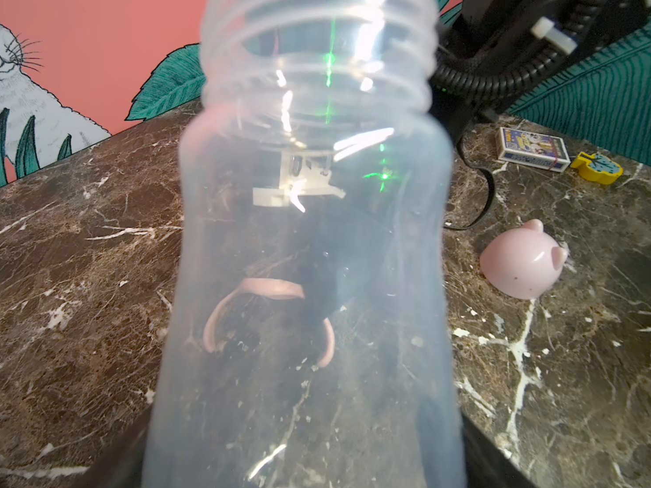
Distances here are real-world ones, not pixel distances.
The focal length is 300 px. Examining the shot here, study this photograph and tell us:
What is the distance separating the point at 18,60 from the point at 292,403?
0.543 m

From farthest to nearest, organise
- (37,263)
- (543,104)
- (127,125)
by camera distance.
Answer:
1. (543,104)
2. (127,125)
3. (37,263)

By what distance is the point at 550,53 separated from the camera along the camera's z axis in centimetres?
15.5

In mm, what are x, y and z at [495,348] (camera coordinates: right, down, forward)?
(160, 94, 305)

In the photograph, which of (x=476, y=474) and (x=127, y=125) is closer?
(x=476, y=474)

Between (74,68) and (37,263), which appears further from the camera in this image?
(74,68)

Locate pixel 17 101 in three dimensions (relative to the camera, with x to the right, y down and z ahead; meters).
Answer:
(-0.422, -0.183, 0.359)

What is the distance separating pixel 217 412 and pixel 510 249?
340 mm

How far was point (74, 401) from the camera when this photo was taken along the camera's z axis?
9.05 inches

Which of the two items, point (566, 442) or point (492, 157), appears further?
point (492, 157)

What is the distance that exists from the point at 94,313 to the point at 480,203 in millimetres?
479

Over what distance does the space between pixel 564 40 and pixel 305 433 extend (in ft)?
0.628

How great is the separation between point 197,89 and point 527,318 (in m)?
0.634

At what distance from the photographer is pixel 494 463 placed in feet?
0.235

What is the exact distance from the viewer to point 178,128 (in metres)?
0.466

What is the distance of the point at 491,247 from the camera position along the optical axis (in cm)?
35.5

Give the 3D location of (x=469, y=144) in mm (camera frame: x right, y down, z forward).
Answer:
(228, -152, 508)

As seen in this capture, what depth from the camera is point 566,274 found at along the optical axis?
369 millimetres

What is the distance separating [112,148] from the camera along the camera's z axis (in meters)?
0.423

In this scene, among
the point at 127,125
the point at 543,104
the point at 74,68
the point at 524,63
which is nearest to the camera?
the point at 524,63

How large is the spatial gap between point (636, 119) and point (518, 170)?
0.833 ft

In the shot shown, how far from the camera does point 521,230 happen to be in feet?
1.105

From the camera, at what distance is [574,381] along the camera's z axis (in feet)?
0.969
